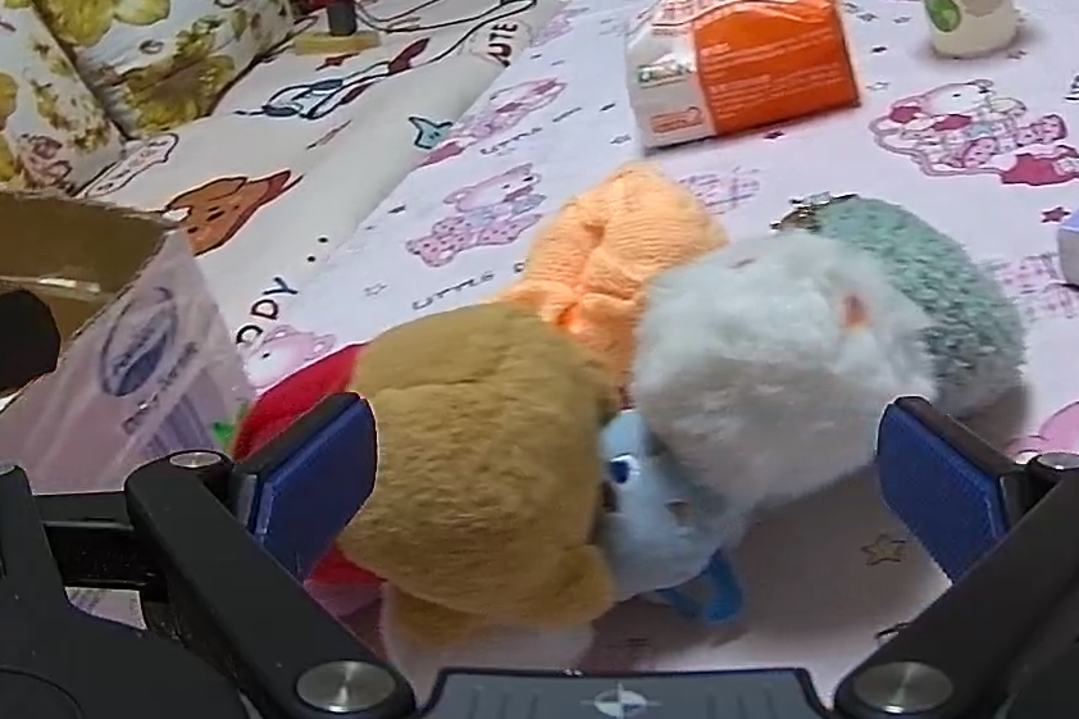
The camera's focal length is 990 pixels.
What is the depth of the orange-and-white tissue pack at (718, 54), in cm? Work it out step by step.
Real span ≈ 11.9 cm
Edges: (626, 76), (844, 25)
Span in the image = √((844 - 626)² + (76 - 25)²) = 224 px
Distance = focal length · real span / span in the image = 990 · 11.9 / 224 = 52.6 cm
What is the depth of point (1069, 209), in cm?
35.3
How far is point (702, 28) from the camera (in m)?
0.510
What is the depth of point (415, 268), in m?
0.481
